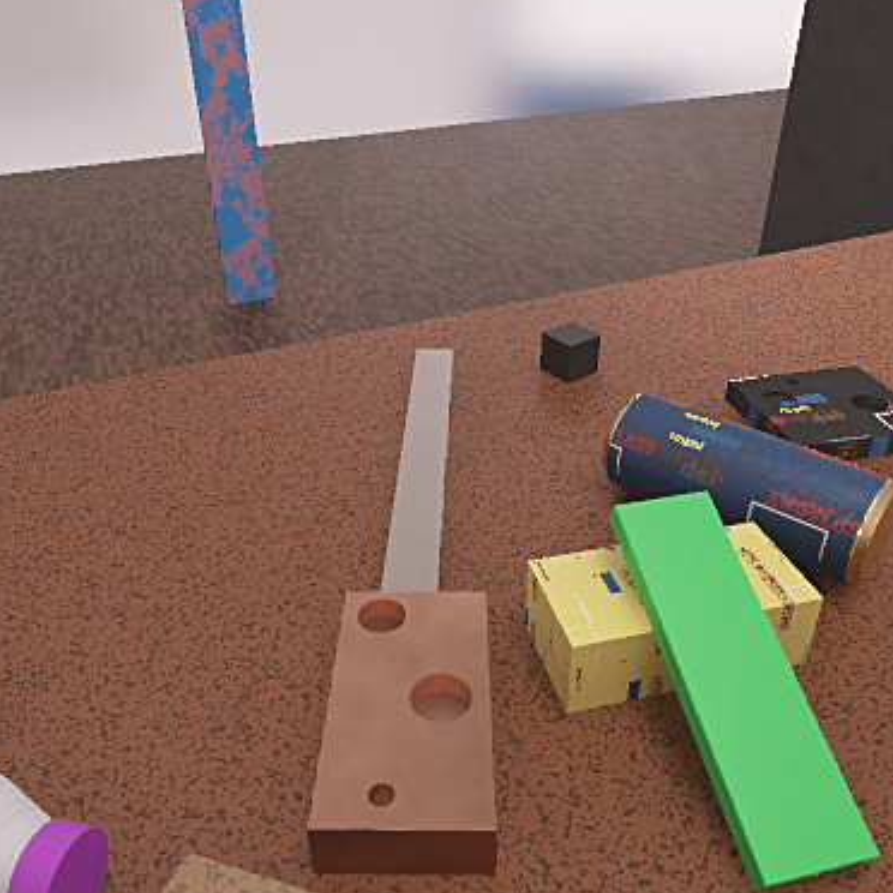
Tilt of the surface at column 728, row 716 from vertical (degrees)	66°
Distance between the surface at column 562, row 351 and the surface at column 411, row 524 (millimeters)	199 mm
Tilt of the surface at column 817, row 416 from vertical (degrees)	90°
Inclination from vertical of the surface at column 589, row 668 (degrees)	0°
